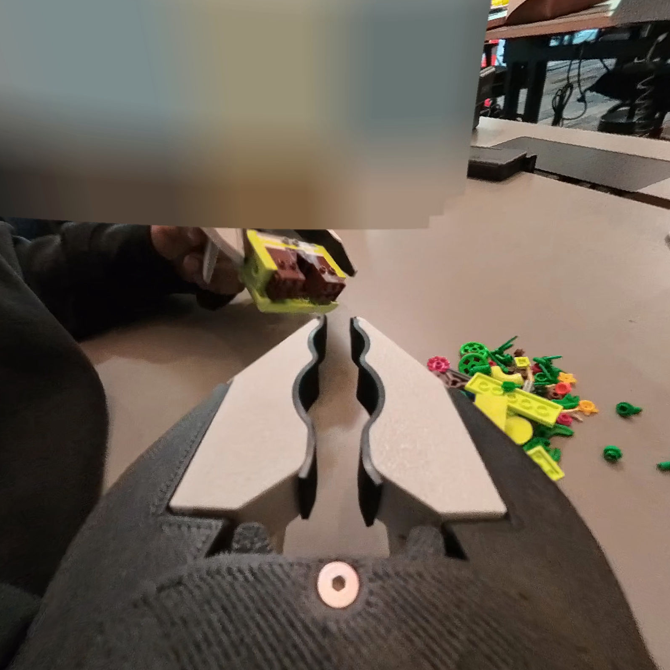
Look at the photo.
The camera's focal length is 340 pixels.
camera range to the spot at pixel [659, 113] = 1.70 m
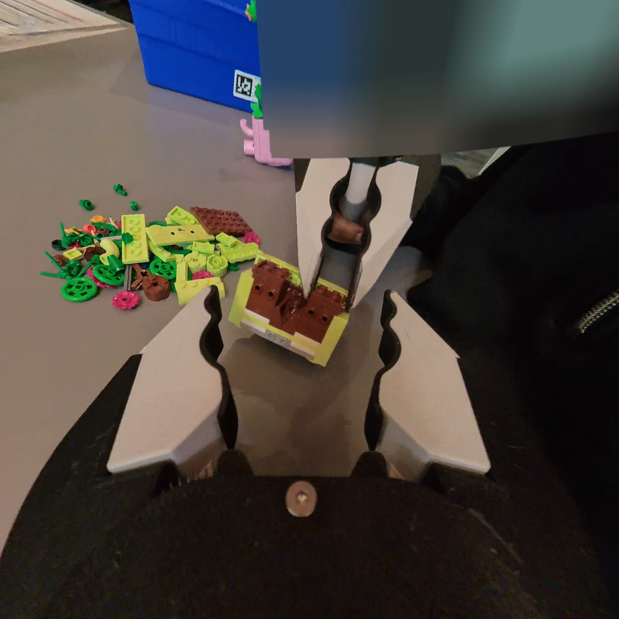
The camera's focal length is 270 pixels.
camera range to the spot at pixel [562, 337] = 0.17 m
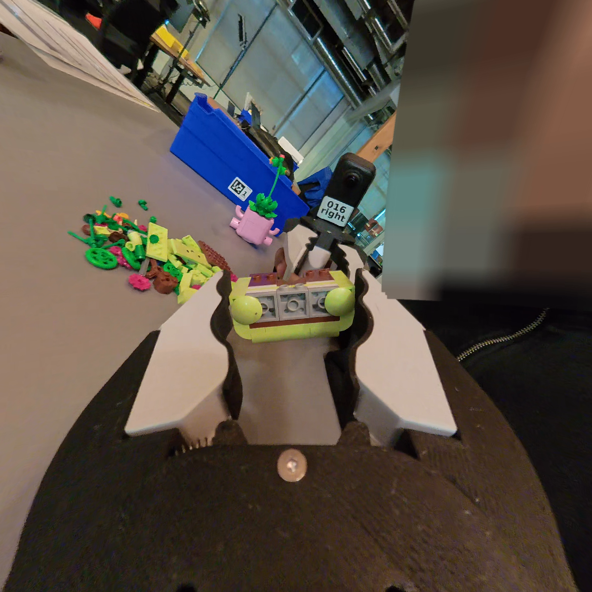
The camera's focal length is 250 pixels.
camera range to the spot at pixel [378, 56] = 3.86 m
